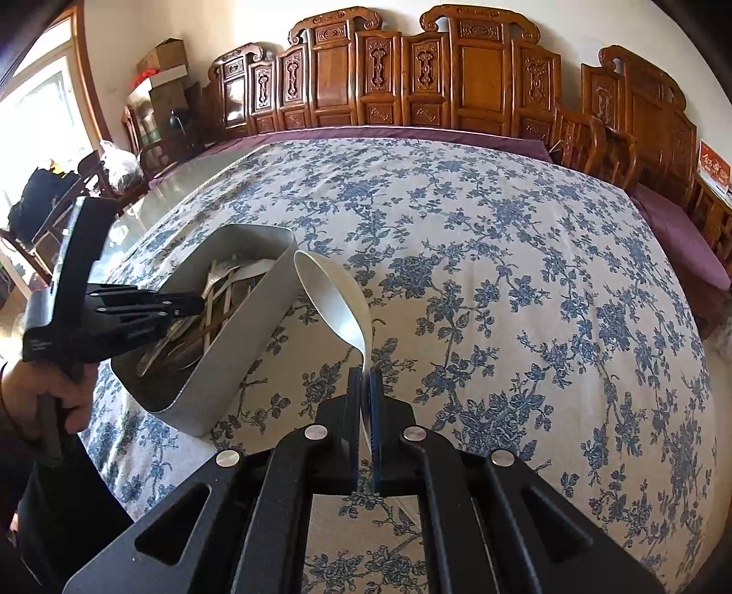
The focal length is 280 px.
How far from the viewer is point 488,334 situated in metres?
0.22

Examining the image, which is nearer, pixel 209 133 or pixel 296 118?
pixel 296 118

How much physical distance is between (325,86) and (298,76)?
0.19 meters

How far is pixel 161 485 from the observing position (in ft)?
0.51

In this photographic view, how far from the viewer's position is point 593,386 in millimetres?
174

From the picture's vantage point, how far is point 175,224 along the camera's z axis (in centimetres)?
45.2

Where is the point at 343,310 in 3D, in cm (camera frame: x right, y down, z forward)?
(-1.1, 0.1, 15.0)

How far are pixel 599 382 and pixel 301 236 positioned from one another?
0.37 metres

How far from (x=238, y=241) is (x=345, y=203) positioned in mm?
157

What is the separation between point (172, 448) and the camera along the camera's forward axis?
179mm

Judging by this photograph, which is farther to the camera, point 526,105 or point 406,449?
point 526,105

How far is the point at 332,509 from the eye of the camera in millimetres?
150

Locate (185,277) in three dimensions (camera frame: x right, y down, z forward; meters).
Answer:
(-0.195, -0.034, 0.261)

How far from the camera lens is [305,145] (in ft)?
2.07

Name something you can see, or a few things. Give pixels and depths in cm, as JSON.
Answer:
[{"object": "white spoon", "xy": [334, 297], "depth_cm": 15.3}]

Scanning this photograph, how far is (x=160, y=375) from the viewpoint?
0.753 ft

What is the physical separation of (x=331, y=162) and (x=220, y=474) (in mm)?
570

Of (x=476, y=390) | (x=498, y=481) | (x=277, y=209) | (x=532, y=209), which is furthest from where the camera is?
(x=277, y=209)
